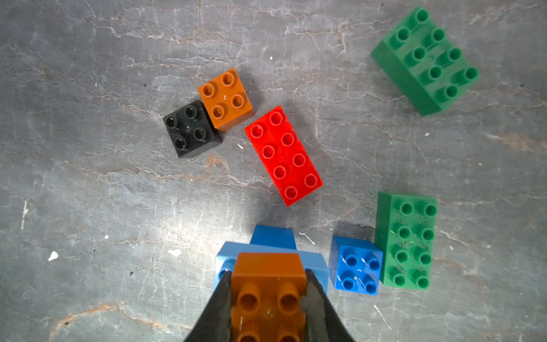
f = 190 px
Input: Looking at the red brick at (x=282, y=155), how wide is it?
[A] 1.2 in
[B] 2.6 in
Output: A
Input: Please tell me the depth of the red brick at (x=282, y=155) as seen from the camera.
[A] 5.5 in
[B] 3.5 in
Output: A
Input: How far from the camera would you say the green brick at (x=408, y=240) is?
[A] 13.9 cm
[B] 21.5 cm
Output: A
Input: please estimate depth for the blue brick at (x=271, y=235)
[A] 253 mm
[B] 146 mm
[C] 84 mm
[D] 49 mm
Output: B
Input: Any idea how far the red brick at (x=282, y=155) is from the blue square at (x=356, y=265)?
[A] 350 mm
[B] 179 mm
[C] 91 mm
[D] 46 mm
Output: C
